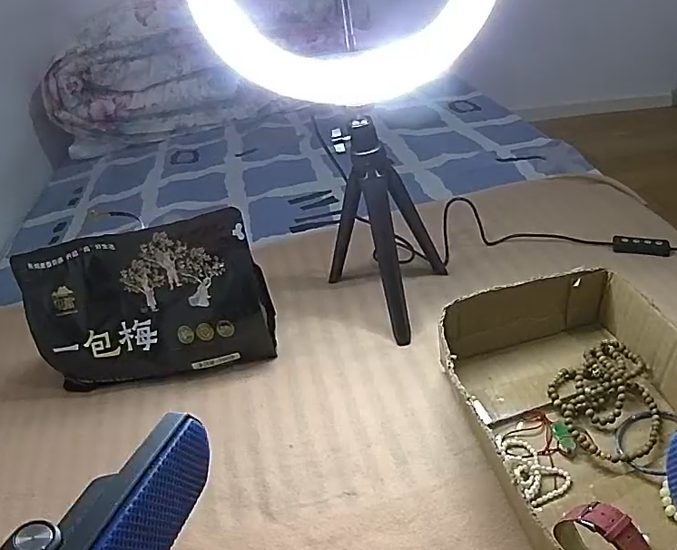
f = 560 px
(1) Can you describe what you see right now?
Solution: I see a bed with a lit ring light on a small black tripod, a black printed package on the left, and an open box of beaded jewelry on the right.
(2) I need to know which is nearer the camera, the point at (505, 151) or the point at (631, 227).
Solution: Should be the point at (631, 227).
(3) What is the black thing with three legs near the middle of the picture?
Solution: A small tripod stand
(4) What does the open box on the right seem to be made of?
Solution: It seems to be made of cardboard.
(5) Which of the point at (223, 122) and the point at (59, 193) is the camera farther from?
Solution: The point at (223, 122), by depth.
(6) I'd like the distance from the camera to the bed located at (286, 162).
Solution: The bed located at (286, 162) sits about 38.2 inches away.
